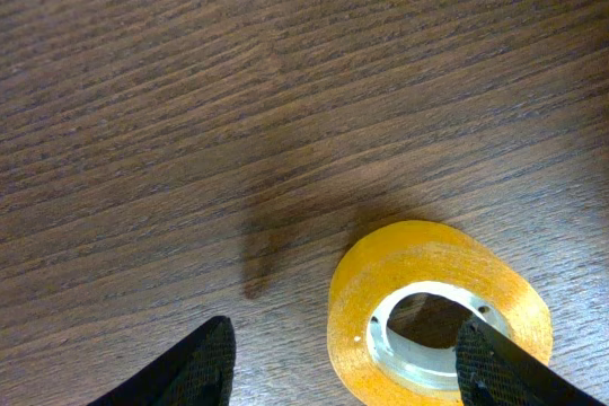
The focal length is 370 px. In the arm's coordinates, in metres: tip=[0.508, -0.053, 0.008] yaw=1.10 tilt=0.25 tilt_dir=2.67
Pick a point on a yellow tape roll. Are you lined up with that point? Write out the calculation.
Yellow tape roll: at (415, 252)
Where the gripper would land: (346, 333)
Gap right in the image: about 0.016 m
Gap up in the image: about 0.024 m
Image right, in the arm's axes = (cos(yaw), sin(yaw)) = (cos(1.10), sin(1.10)) = (0.454, 0.891)
Image up, in the arm's axes = (-sin(yaw), cos(yaw)) = (-0.891, 0.454)
Move = gap right * image right + gap up * image up = 0.016 * (0.454, 0.891) + 0.024 * (-0.891, 0.454) = (-0.014, 0.025) m
New position = tip + move = (0.508, -0.053) + (-0.014, 0.025) = (0.494, -0.028) m
Distance to move = sqrt((-0.014)^2 + 0.025^2) = 0.029 m
Lined up (within 0.02 m)? 0.029 >= 0.02, so no
